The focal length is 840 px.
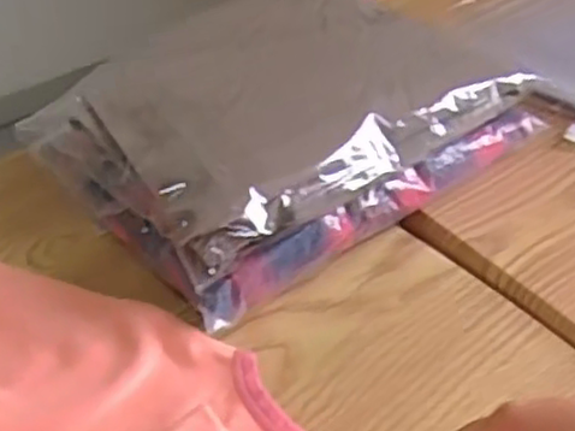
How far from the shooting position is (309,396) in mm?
466

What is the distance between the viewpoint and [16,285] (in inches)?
21.83

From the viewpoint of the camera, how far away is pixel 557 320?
1.601 feet

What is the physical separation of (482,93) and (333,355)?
7.99 inches

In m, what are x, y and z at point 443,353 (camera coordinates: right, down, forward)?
(0.090, 0.080, 0.482)

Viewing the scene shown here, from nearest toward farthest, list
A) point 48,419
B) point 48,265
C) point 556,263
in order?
point 48,419, point 556,263, point 48,265

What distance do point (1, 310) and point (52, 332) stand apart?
4.6cm

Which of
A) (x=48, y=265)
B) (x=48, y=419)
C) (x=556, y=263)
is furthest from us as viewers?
(x=48, y=265)

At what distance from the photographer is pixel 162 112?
0.545m

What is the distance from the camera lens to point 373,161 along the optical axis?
0.514 meters

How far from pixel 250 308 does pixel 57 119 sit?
0.202 meters

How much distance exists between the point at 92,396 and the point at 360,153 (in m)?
0.213

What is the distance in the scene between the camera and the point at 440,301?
509 mm

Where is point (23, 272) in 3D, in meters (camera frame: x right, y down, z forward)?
(-0.178, 0.038, 0.564)

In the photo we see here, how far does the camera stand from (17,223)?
2.021 feet

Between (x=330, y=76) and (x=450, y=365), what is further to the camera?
(x=330, y=76)

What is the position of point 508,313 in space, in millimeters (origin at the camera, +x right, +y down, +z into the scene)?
(132, 58, 498)

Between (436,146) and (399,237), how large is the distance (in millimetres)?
65

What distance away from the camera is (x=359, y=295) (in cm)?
52.1

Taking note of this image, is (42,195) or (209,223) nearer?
(209,223)

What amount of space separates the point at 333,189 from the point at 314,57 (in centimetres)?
12.2

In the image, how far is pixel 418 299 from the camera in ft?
1.679
